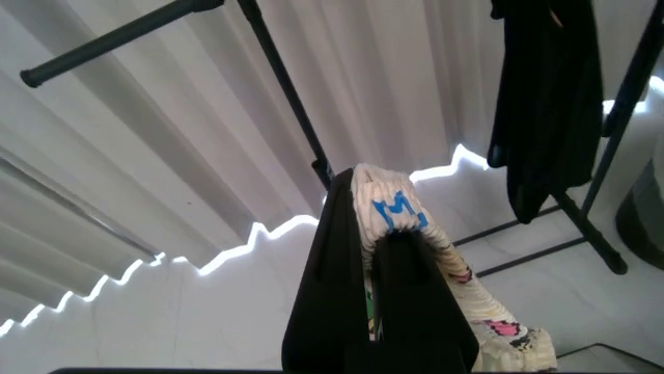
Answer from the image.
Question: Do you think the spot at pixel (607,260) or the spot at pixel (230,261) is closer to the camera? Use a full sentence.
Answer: Of the spot at pixel (607,260) and the spot at pixel (230,261), the one in front from the camera's view is the spot at pixel (607,260).

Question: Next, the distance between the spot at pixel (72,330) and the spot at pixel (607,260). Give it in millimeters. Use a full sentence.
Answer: The distance from the spot at pixel (72,330) to the spot at pixel (607,260) is 2202 millimetres.

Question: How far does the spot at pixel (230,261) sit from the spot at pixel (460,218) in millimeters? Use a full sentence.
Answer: The spot at pixel (460,218) and the spot at pixel (230,261) sit about 1013 millimetres from each other.

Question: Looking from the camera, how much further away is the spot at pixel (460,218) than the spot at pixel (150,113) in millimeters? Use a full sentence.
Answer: Relative to the spot at pixel (150,113), the spot at pixel (460,218) is further back by 230 millimetres.

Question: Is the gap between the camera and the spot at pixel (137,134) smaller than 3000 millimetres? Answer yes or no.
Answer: yes

